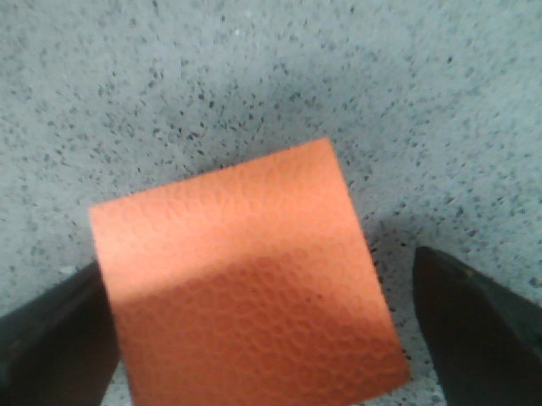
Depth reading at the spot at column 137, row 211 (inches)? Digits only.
3.8

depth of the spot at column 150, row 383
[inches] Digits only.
3.5

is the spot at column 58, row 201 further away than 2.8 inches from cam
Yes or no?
Yes.

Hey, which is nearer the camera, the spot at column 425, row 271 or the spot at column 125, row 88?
spot at column 425, row 271

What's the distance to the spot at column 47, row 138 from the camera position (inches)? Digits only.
6.5

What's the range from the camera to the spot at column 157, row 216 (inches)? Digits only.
3.8

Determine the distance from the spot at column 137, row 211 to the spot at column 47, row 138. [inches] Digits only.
3.6

